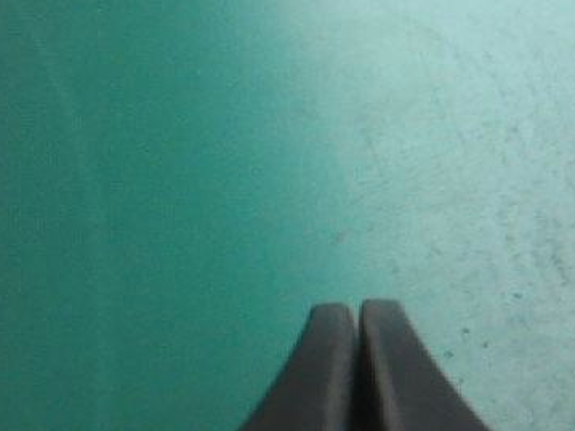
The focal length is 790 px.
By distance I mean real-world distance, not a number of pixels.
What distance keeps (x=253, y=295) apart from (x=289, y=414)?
1.008 ft

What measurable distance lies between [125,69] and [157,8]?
48 mm

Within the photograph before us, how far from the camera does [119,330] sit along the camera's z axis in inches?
15.69

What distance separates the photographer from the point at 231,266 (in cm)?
40.2

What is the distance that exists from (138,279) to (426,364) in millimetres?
326

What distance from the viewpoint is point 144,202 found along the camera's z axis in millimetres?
430

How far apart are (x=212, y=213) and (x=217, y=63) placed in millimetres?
100

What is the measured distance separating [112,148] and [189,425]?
0.163 metres

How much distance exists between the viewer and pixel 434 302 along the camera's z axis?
37.4 cm

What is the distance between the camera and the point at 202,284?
0.401 metres

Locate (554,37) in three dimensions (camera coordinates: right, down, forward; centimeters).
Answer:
(15.0, -10.0, 43.1)

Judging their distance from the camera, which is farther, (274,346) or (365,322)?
(274,346)

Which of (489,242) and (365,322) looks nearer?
(365,322)

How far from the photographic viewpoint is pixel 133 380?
0.386m

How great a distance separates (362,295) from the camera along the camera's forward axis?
0.382 meters

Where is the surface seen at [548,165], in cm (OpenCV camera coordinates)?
(13.3, -2.5, 39.6)

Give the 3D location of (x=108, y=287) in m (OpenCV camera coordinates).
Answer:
(-0.089, 0.036, 0.410)

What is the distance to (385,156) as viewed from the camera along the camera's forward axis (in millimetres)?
415

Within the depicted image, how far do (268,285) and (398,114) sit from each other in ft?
0.386

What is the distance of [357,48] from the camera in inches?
17.79
